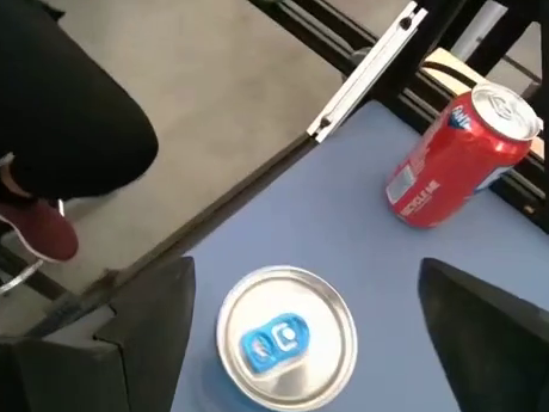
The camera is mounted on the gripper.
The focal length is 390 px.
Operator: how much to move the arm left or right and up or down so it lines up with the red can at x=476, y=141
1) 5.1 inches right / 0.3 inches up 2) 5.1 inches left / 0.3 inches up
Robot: 1
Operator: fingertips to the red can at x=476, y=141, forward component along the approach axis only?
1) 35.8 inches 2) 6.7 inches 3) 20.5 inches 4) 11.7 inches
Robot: 2
